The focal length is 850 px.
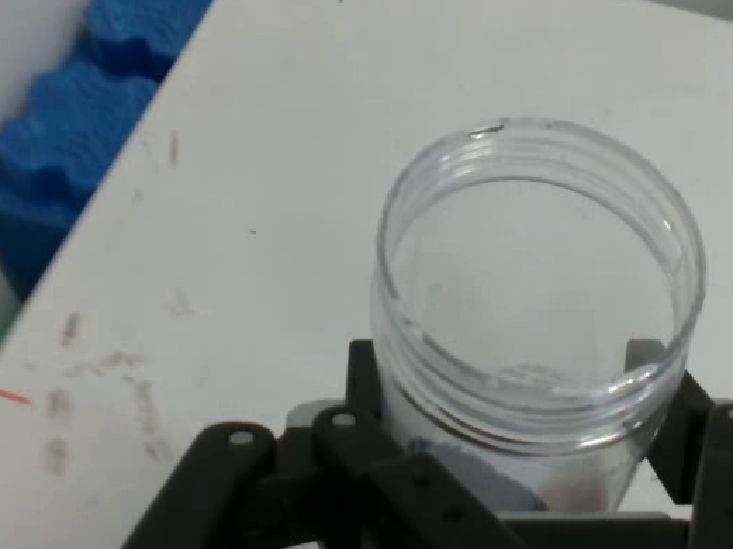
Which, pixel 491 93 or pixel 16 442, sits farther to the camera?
pixel 491 93

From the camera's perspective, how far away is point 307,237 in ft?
1.885

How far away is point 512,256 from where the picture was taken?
18.5cm

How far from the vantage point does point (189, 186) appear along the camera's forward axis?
1.945ft

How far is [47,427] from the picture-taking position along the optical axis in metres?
0.492

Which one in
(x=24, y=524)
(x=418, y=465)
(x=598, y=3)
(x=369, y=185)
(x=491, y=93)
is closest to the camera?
(x=418, y=465)

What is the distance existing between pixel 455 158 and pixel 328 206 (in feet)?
1.365

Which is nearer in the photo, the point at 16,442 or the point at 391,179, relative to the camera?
the point at 16,442

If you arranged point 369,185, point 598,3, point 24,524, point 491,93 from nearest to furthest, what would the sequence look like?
point 24,524, point 369,185, point 491,93, point 598,3

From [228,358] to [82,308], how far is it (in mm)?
99

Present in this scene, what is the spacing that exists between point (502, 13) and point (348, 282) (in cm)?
30.0

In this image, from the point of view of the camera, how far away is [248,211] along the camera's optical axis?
584mm

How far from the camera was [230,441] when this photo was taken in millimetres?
142

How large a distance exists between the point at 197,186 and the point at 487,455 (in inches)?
18.56

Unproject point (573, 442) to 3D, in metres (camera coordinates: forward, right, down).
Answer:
(0.149, 0.036, 0.030)

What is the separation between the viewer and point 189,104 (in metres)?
0.634

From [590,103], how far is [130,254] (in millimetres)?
362

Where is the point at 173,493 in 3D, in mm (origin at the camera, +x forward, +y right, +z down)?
(125, -28, 32)

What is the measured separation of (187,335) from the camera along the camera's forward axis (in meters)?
0.529

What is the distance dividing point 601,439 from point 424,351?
0.035m

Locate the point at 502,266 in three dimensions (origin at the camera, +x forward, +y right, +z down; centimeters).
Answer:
(18.6, 3.0, -0.2)

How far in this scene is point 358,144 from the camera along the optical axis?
623 mm
